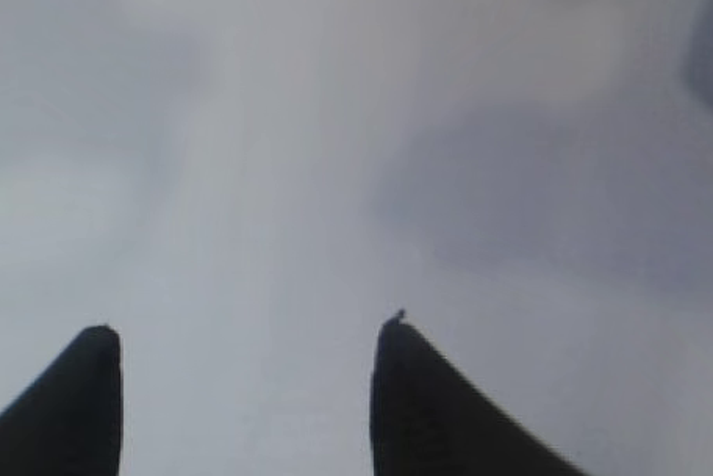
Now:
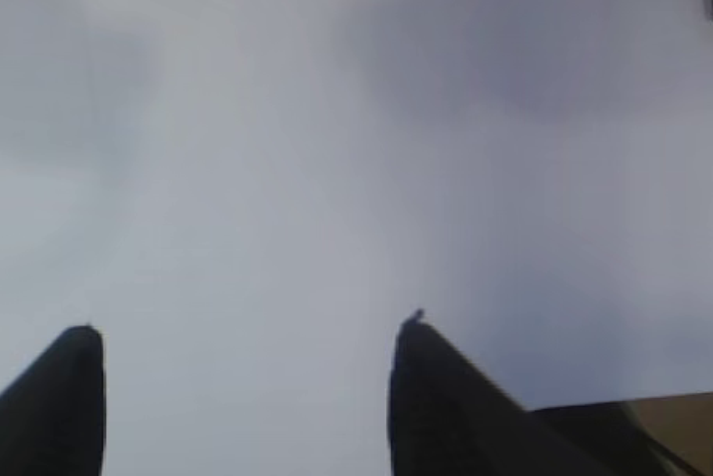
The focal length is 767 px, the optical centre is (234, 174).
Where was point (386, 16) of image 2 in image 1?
[525, 200]
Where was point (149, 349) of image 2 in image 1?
[222, 458]
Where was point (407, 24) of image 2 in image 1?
[542, 212]
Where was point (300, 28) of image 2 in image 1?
[444, 191]
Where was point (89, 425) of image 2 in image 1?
on the gripper
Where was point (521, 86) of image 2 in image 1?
[634, 298]
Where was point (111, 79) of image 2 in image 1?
[261, 191]
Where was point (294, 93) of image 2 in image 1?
[423, 248]
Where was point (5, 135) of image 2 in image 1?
[150, 217]
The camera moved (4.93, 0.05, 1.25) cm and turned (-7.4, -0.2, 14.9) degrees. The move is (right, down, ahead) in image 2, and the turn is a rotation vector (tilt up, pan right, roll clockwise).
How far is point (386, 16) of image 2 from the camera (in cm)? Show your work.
Match in image 1: (525, 200)
Lens distortion: small
With the camera's turn undone = (525, 200) rotated by (7.4, 0.2, -14.9) degrees = (515, 25)
Parallax in x = 515 - 386 = 129 px
Pixels from centre = 515 - 234 = 281 px
Depth = (focal length · move right - pixels from centre · move ahead) / parallax = (767 · 4.93 - 281 · 1.25) / 129 = (3781.31 - 351.25) / 129 = 3430.06 / 129 = 26.6 cm
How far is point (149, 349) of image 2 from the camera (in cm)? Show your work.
Match in image 1: (222, 458)
Lens distortion: small
With the camera's turn undone = (222, 458) rotated by (7.4, 0.2, -14.9) degrees = (283, 345)
Parallax in x = 283 - 149 = 134 px
Pixels from centre = 283 - 234 = 49 px
Depth = (focal length · move right - pixels from centre · move ahead) / parallax = (767 · 4.93 - 49 · 1.25) / 134 = (3781.31 - 61.25) / 134 = 3720.06 / 134 = 27.8 cm
